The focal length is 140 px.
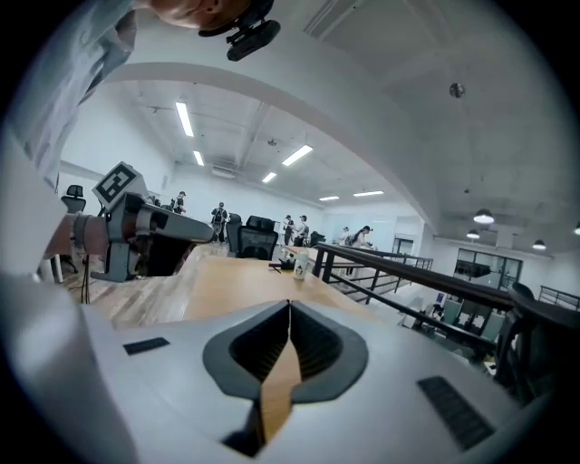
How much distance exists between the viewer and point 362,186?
5301mm

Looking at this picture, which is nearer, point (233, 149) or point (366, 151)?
point (366, 151)

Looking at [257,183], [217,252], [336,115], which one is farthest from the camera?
[257,183]

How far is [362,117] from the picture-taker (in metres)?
1.196

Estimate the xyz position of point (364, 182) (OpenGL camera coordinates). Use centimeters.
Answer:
(292.3, 203.8, -497.3)

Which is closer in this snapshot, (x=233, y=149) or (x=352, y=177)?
(x=233, y=149)

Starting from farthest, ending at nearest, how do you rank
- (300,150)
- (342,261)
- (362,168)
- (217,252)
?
(362,168), (217,252), (300,150), (342,261)

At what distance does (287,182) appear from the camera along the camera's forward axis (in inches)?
235.08

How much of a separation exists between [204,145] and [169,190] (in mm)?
2398

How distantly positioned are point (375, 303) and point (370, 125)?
2.736 m

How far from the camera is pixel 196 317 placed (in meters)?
0.341

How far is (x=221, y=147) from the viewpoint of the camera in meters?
3.792

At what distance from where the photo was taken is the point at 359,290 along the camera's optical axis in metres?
0.841

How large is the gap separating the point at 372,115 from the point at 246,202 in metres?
5.250

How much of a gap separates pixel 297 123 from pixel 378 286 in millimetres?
3882

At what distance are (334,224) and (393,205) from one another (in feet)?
8.770

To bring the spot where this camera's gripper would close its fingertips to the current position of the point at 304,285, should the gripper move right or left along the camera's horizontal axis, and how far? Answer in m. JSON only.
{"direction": "right", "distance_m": 0.078}

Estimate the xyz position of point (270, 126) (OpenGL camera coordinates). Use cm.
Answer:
(-57.6, 273.6, -295.1)

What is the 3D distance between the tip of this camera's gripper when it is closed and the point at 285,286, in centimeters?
70.1

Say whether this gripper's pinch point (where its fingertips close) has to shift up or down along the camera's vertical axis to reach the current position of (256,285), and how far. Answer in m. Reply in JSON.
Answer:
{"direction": "down", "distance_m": 0.236}

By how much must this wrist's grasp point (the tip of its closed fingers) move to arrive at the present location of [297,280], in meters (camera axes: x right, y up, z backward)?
(0.039, -0.272, -0.784)

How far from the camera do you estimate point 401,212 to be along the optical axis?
4.392 metres

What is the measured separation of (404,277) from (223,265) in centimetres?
111.6

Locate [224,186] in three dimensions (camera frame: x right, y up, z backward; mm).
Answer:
(-2852, 1931, -5136)

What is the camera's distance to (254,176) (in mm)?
5434

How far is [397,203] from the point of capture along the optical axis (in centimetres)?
455.1
